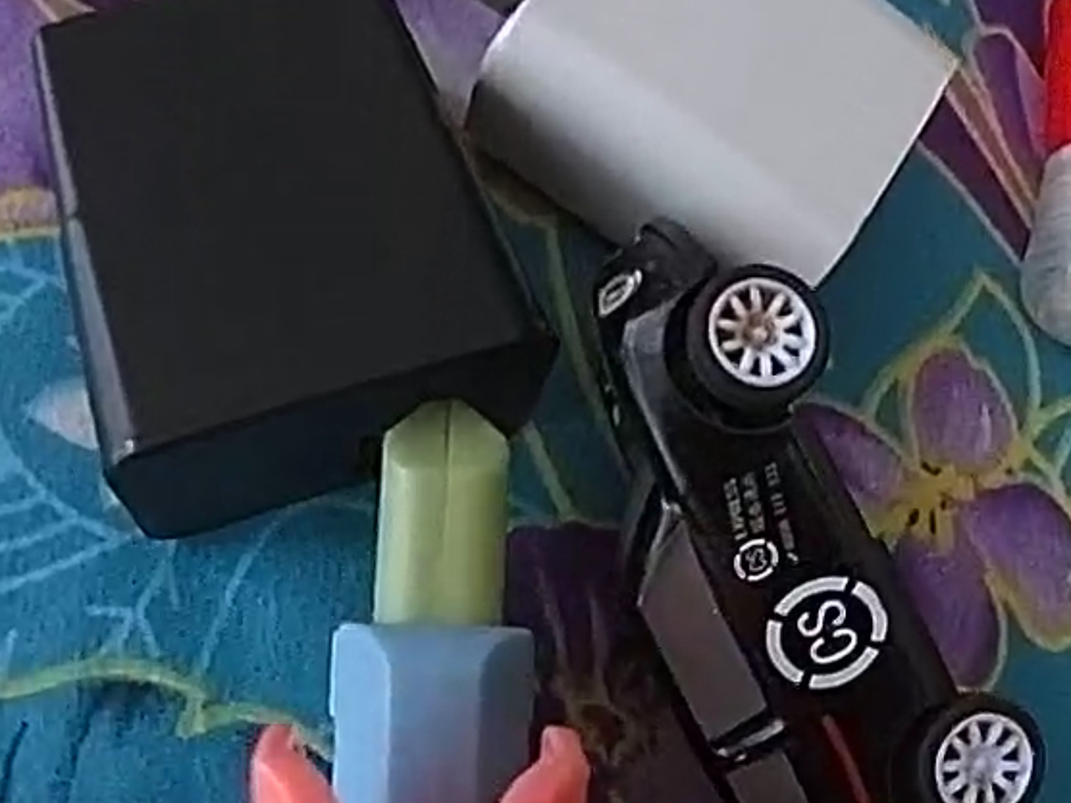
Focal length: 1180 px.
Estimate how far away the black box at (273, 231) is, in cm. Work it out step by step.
Actual size ≈ 3.8 cm
Endpoints: (72, 295), (470, 169)
Apparent size = sqrt((470 - 72)^2 + (295 - 169)^2) = 417 px
Depth = focal length * actual size / apparent size = 1180 * 3.8 / 417 = 10.8 cm
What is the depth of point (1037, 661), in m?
0.13
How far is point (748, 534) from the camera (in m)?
0.10
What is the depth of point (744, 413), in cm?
9.9
